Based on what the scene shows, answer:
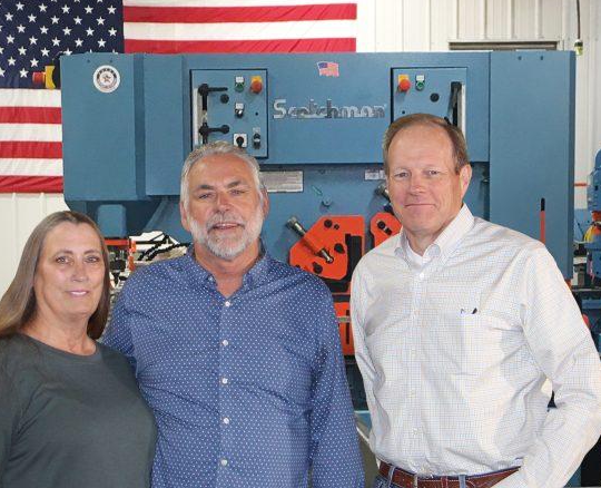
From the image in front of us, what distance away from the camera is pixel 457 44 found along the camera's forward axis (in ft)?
23.1

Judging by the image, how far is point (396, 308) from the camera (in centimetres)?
157

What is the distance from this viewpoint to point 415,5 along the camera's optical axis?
22.9 feet

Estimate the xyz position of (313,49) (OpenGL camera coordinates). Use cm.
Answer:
(12, 190, -673)

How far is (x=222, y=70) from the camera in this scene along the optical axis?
9.51 ft

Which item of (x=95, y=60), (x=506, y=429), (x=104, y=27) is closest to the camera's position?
(x=506, y=429)

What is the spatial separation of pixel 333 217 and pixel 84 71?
121 cm

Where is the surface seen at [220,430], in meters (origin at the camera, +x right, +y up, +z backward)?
(-0.17, -0.40, -1.45)

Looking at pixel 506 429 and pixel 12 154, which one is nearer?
pixel 506 429

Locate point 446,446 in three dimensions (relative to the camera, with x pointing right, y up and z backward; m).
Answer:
(0.31, -0.42, -1.45)

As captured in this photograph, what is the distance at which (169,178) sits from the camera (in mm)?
2858

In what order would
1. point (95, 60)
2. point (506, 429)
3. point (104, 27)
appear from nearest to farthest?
point (506, 429) → point (95, 60) → point (104, 27)

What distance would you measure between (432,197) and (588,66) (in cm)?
641

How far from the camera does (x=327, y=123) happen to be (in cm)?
293

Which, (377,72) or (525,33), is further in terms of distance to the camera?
(525,33)

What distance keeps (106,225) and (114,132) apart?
0.39 metres

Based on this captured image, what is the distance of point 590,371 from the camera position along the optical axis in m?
1.39

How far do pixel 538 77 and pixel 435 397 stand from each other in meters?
1.90

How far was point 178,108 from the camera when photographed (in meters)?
2.87

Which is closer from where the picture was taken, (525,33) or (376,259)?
(376,259)

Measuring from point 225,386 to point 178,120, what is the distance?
1.66 m

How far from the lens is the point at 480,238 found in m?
1.56

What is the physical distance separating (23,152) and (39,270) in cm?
578
